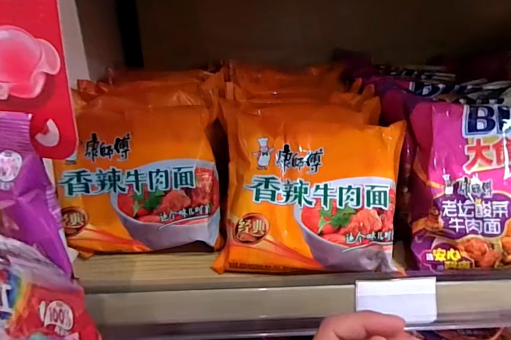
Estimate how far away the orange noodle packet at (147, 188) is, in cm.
34.8
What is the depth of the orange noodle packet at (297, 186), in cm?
33.1
